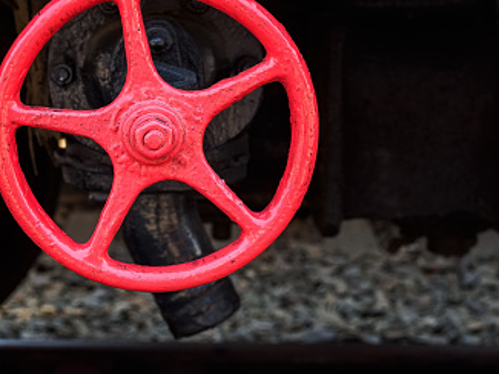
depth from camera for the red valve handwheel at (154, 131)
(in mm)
969 millimetres
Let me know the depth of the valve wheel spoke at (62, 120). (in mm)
1003 millimetres
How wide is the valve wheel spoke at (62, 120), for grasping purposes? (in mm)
17 millimetres
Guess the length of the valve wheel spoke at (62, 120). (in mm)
79 millimetres
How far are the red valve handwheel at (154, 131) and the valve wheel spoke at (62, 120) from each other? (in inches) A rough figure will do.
3 inches
